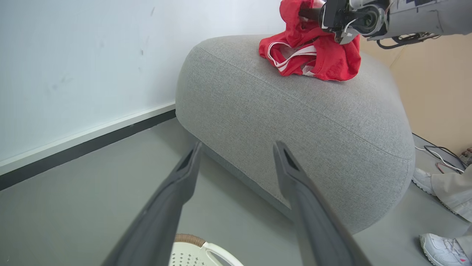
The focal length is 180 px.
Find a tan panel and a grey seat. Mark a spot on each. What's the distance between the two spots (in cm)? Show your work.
Tan panel: pixel (423, 92), depth ≈ 108.3 cm
Grey seat: pixel (295, 122), depth ≈ 32.6 cm
Difference in the image plane ≈ 112.4 cm
Depth difference = 108.3 - 32.6 = 75.7 cm
Distance = sqrt(difference in the image plane^2 + depth difference^2) = sqrt(112.4^2 + 75.7^2) = 135.5 cm
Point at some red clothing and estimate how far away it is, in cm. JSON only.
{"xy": [317, 55], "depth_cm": 32.1}
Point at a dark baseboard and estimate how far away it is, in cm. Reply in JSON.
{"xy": [92, 144], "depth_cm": 46.6}
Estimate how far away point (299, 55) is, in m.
0.33
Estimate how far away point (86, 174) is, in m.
0.43
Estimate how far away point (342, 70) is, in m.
0.34
